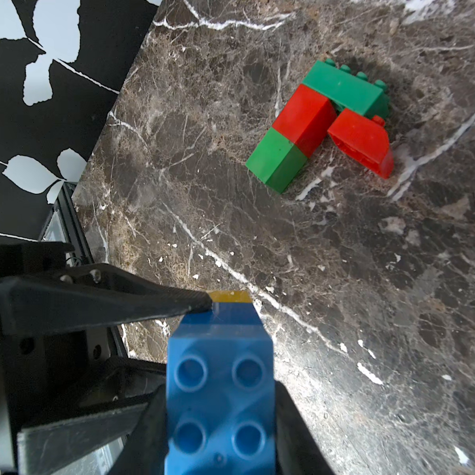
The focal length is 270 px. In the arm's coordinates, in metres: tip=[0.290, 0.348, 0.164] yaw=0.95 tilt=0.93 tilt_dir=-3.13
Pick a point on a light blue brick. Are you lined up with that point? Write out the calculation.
Light blue brick: at (220, 411)
Where the gripper would land if it went straight down: (217, 396)
Error right in the picture: about 0.012 m
Error up in the picture: about 0.001 m
Picture right, in the arm's axes = (cos(yaw), sin(yaw)) = (cos(0.95), sin(0.95)) = (0.582, 0.813)
Picture up, in the arm's axes = (-sin(yaw), cos(yaw)) = (-0.813, 0.582)
Move = error right * picture right + error up * picture up = 0.012 * (0.582, 0.813) + 0.001 * (-0.813, 0.582) = (0.006, 0.010) m
Goal = tip + move = (0.290, 0.348) + (0.006, 0.010) = (0.296, 0.358) m
Length of the move = sqrt(0.006^2 + 0.010^2) = 0.012 m
Lined up (within 0.02 m)? 0.012 < 0.02, so yes
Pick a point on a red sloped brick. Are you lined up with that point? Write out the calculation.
Red sloped brick: at (360, 140)
Where the gripper would land if it went straight down: (217, 396)
Error right in the picture: about 0.039 m
Error up in the picture: about 0.138 m
Picture right, in the arm's axes = (cos(yaw), sin(yaw)) = (cos(0.95), sin(0.95)) = (0.582, 0.813)
Picture up, in the arm's axes = (-sin(yaw), cos(yaw)) = (-0.813, 0.582)
Move = error right * picture right + error up * picture up = 0.039 * (0.582, 0.813) + 0.138 * (-0.813, 0.582) = (-0.089, 0.112) m
Goal = tip + move = (0.290, 0.348) + (-0.089, 0.112) = (0.201, 0.460) m
Length of the move = sqrt((-0.089)^2 + 0.112^2) = 0.143 m
Lined up (within 0.02 m)? 0.143 >= 0.02, so no
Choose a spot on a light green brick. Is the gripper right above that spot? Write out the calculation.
Light green brick: at (277, 158)
Where the gripper would land if it went straight down: (217, 396)
Error right in the picture: about -0.024 m, ignoring height (the point only appears right of the landing spot because of the viewpoint)
Error up in the picture: about 0.147 m
Picture right, in the arm's axes = (cos(yaw), sin(yaw)) = (cos(0.95), sin(0.95)) = (0.582, 0.813)
Picture up, in the arm's axes = (-sin(yaw), cos(yaw)) = (-0.813, 0.582)
Move = error right * picture right + error up * picture up = -0.024 * (0.582, 0.813) + 0.147 * (-0.813, 0.582) = (-0.133, 0.066) m
Goal = tip + move = (0.290, 0.348) + (-0.133, 0.066) = (0.157, 0.414) m
Length of the move = sqrt((-0.133)^2 + 0.066^2) = 0.148 m
Lined up (within 0.02 m)? 0.148 >= 0.02, so no
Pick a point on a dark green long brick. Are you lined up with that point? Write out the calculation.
Dark green long brick: at (345, 88)
Where the gripper would land if it went straight down: (217, 396)
Error right in the picture: about 0.033 m
Error up in the picture: about 0.180 m
Picture right, in the arm's axes = (cos(yaw), sin(yaw)) = (cos(0.95), sin(0.95)) = (0.582, 0.813)
Picture up, in the arm's axes = (-sin(yaw), cos(yaw)) = (-0.813, 0.582)
Move = error right * picture right + error up * picture up = 0.033 * (0.582, 0.813) + 0.180 * (-0.813, 0.582) = (-0.127, 0.132) m
Goal = tip + move = (0.290, 0.348) + (-0.127, 0.132) = (0.163, 0.480) m
Length of the move = sqrt((-0.127)^2 + 0.132^2) = 0.183 m
Lined up (within 0.02 m)? 0.183 >= 0.02, so no
